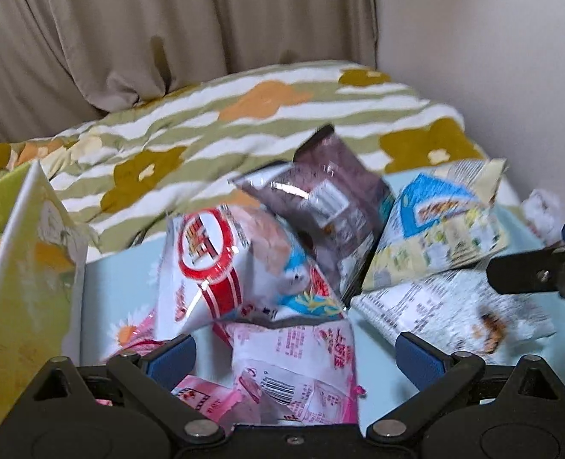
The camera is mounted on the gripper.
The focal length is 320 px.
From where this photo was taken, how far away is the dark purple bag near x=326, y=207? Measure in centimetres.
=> 21.0
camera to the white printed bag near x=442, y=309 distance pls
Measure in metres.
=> 0.164
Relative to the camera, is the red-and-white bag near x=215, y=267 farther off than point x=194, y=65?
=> No
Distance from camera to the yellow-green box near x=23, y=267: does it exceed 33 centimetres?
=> No
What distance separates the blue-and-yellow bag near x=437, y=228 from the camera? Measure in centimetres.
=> 18.1
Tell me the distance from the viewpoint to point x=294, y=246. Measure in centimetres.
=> 20.4
